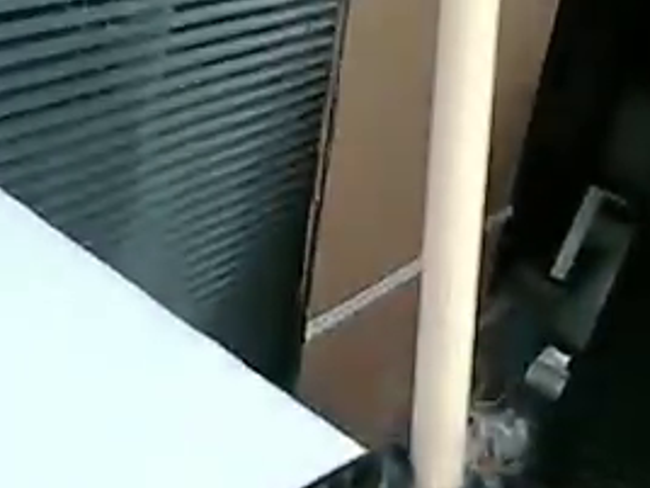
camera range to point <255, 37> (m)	1.118
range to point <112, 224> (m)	1.076
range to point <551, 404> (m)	0.725
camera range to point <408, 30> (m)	1.155
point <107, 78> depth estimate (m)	0.999
